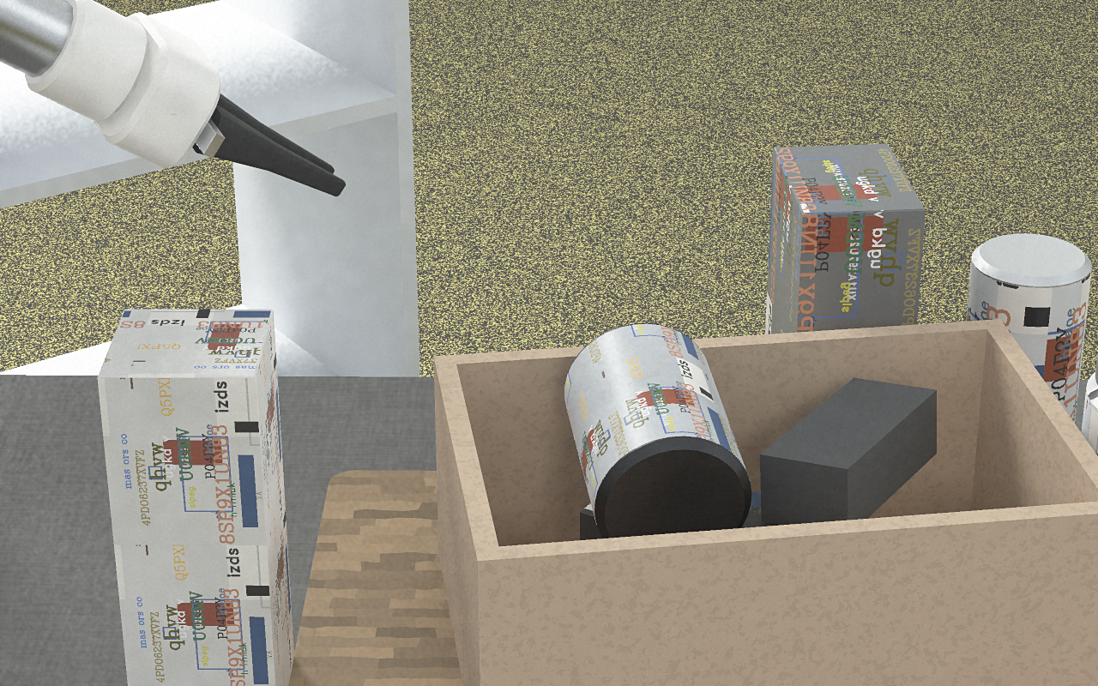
What's the camera depth reading for the can at pixel (x=654, y=436)? -> ~1083 mm.
Please identify which of the point at (x=113, y=557) and the point at (x=731, y=448) is nearest the camera. -> The point at (x=731, y=448).
what is distance of the block at pixel (x=848, y=454) to the camera -> ~1126 mm.
When you look at this photo, can you tell me which of the two, the point at (x=514, y=277) or the point at (x=871, y=604), is positioned farther away from the camera that took it? -> The point at (x=514, y=277).
Distance of the point at (x=205, y=619) from the lens? -> ~1090 mm.
Measure the can at pixel (x=654, y=436) to the block at pixel (x=848, y=454), straight line. -> ~105 mm.
the box at pixel (x=198, y=497) further than 400 mm from cam
(yes/no) -> Yes.
distance camera the point at (x=742, y=597) -> ~1062 mm.
